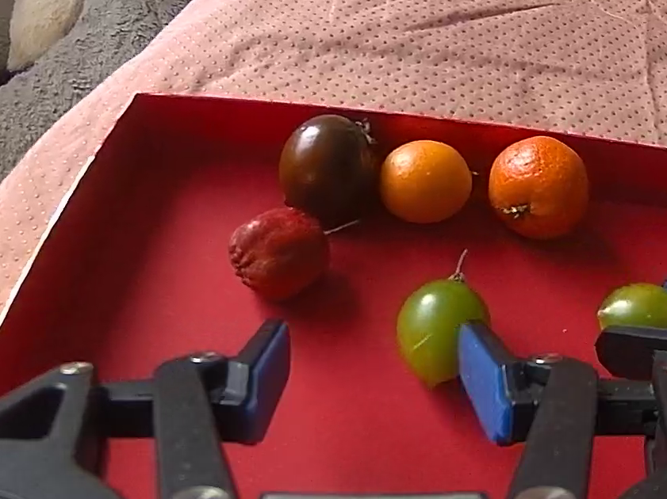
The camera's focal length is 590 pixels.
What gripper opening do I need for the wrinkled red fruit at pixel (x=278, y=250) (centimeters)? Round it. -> 3
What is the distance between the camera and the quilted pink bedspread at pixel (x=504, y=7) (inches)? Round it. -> 14
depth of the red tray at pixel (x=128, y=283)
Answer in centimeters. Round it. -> 21
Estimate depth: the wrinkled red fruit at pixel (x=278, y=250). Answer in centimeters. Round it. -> 20
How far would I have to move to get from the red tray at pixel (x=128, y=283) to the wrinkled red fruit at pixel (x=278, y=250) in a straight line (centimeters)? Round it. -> 6
